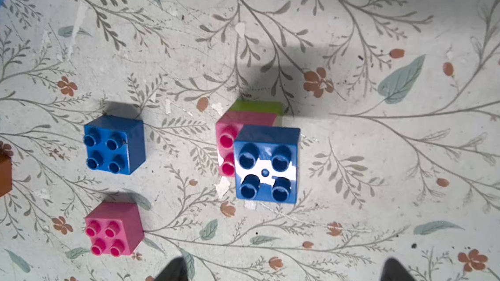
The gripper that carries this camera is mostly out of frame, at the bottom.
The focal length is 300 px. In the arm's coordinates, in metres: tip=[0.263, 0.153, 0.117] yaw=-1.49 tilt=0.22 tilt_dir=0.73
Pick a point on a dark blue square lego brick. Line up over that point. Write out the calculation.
Dark blue square lego brick: at (266, 153)
Spot straight below the gripper: (311, 136)
Offset right in the image ≈ -0.018 m
Offset up in the image ≈ 0.013 m (as if seen from straight overhead; perspective puts the point's pixel below the landing spot)
Image right, in the arm's axes = (cos(yaw), sin(yaw)) = (cos(-1.49), sin(-1.49)) = (0.081, -0.997)
Image up, in the arm's axes = (-sin(yaw), cos(yaw)) = (0.997, 0.081)
Move = offset right × image right + offset up × image up = -0.018 × (0.081, -0.997) + 0.013 × (0.997, 0.081) = (0.012, 0.019) m
Goal = tip + move = (0.263, 0.153) + (0.012, 0.019) = (0.275, 0.172) m
Distance to move = √(0.012² + 0.019²) = 0.022 m
Already lined up (within 0.02 m)? 0.022 ≥ 0.02, so no
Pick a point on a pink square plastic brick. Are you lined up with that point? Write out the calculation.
Pink square plastic brick: at (113, 222)
Spot straight below the gripper: (311, 136)
Offset right in the image ≈ -0.145 m
Offset up in the image ≈ -0.068 m
Image right, in the arm's axes = (cos(yaw), sin(yaw)) = (cos(-1.49), sin(-1.49)) = (0.081, -0.997)
Image up, in the arm's axes = (-sin(yaw), cos(yaw)) = (0.997, 0.081)
Move = offset right × image right + offset up × image up = -0.145 × (0.081, -0.997) + (-0.068) × (0.997, 0.081) = (-0.080, 0.139) m
Goal = tip + move = (0.263, 0.153) + (-0.080, 0.139) = (0.183, 0.292) m
Distance to move = √((-0.080)² + 0.139²) = 0.160 m
Lined up (within 0.02 m)? 0.160 ≥ 0.02, so no
